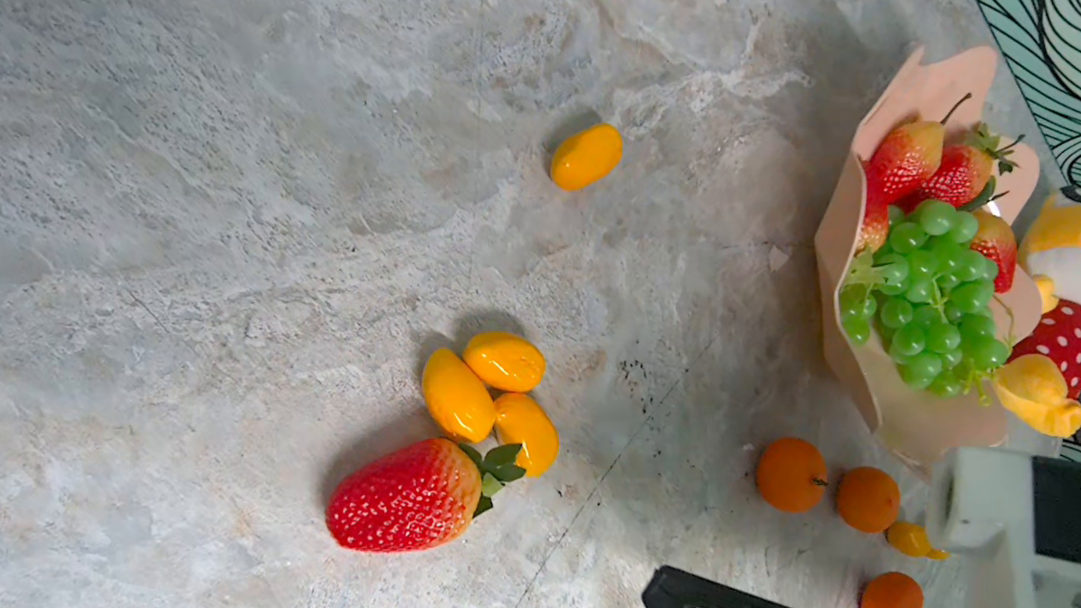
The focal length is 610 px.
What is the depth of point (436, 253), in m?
0.257
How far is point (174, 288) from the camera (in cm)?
20.6
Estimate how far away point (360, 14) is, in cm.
23.4
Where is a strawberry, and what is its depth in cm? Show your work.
Pixel: (412, 497)
Edge pixels: (330, 531), (515, 460)
Apparent size = √((515 - 330)² + (531 - 460)²) = 198 px
Physical size ≈ 7.5 cm
Distance from the camera = focal length · physical size / apparent size = 610 · 7.5 / 198 = 23.1 cm
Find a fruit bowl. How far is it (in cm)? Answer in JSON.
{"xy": [919, 425], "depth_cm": 41.4}
